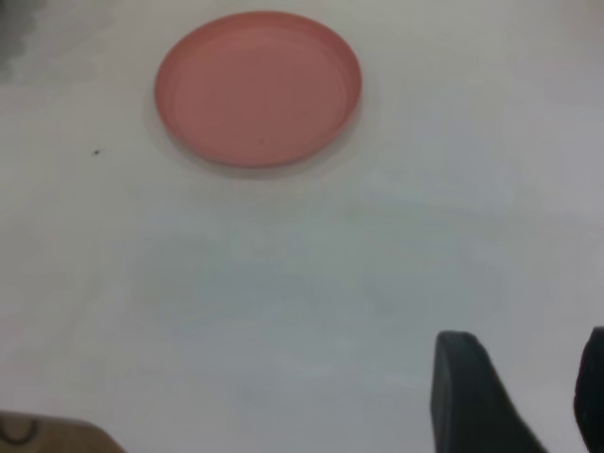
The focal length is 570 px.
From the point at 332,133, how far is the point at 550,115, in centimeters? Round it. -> Around 21 centimeters.
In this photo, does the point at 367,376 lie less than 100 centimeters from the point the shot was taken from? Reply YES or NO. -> YES.
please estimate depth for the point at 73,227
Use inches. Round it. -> Around 20 inches.
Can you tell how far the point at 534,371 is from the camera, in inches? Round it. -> Around 17 inches.
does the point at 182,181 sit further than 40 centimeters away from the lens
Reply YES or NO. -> YES.
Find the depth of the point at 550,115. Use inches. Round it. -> Around 22 inches.
